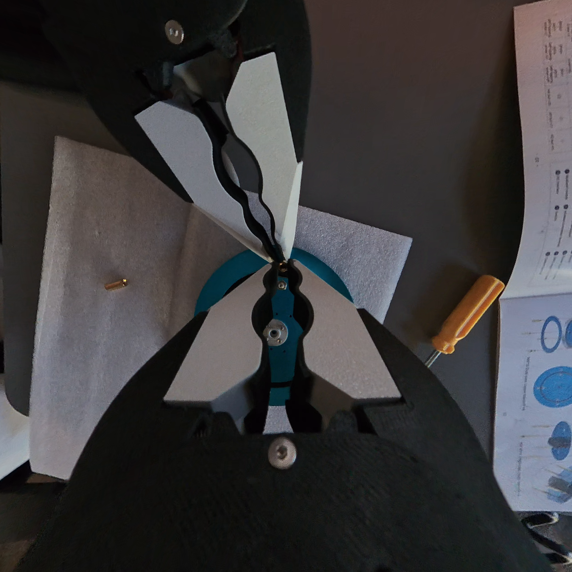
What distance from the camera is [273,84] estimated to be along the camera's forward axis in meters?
0.10

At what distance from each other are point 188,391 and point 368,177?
185 millimetres

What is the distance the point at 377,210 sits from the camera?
187mm

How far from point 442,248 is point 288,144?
5.96 inches

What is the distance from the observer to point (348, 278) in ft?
0.64

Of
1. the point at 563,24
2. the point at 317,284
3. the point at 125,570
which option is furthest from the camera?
the point at 563,24

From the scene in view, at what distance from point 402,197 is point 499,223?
78mm

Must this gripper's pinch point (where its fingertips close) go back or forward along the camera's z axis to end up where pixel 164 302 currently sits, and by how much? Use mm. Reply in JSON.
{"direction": "forward", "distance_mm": 46}

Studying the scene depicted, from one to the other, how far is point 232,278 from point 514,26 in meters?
0.26

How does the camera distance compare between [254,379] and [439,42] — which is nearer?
[254,379]

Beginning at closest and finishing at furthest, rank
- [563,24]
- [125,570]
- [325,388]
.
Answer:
[125,570] → [325,388] → [563,24]

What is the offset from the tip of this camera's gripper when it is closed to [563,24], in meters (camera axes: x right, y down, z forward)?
(0.187, -0.161, 0.007)

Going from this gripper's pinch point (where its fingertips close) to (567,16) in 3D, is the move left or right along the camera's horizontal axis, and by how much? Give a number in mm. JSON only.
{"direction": "right", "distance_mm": 188}

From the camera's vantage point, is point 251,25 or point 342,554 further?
point 251,25

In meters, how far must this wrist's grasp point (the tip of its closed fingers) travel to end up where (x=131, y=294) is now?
0.14

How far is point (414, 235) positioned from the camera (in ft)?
0.62

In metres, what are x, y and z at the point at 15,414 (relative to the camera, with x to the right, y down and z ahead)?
(-0.284, 0.135, 0.252)

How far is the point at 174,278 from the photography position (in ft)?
0.64

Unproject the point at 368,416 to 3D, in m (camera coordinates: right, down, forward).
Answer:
(0.021, 0.033, 0.060)

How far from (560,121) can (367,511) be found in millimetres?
259

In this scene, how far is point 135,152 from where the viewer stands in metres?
0.11

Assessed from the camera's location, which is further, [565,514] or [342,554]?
[565,514]

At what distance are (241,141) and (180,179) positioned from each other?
1.39 inches

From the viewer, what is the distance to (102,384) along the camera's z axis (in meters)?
0.21

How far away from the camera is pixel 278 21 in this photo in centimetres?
8.5

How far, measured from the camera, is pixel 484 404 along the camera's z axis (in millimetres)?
213

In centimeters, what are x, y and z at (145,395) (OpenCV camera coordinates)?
(-3.8, 3.0, 6.5)
